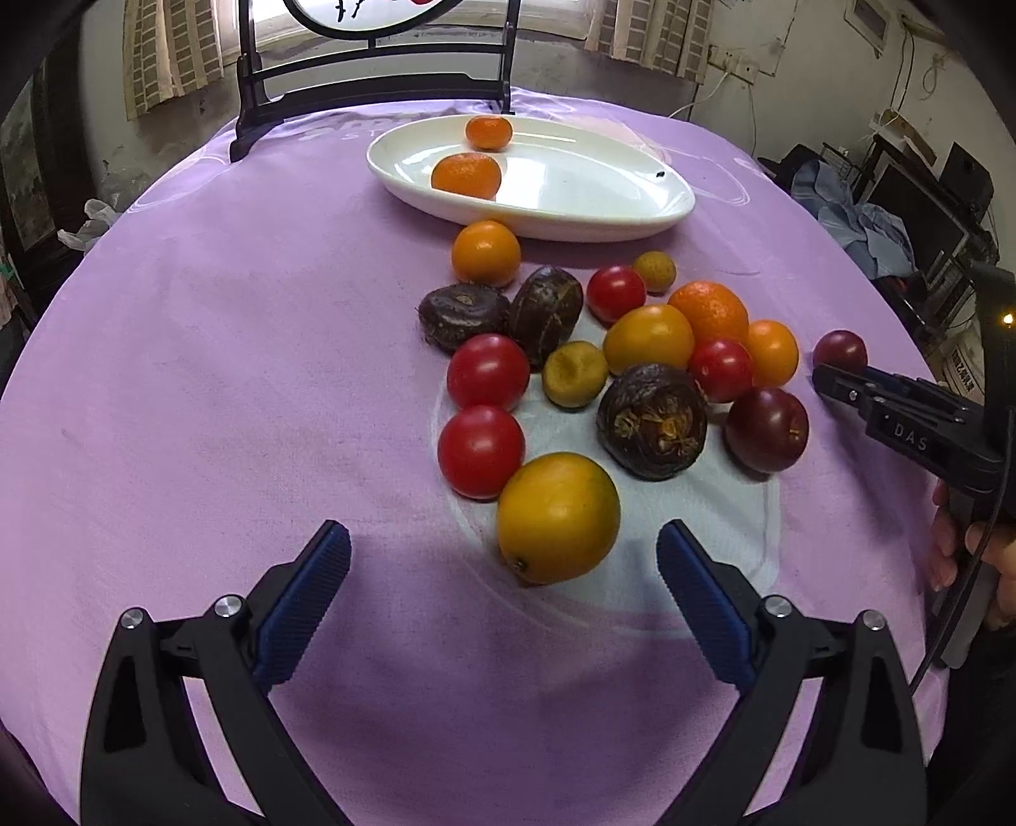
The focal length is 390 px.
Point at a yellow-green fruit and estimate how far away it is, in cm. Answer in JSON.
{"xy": [576, 371], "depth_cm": 14.6}
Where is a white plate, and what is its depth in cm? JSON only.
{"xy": [569, 182], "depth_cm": 27.8}
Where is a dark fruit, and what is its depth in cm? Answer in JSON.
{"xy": [767, 422], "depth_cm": 13.0}
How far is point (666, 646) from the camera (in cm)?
11.0
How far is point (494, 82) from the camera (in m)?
0.361
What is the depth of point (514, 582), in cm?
12.1
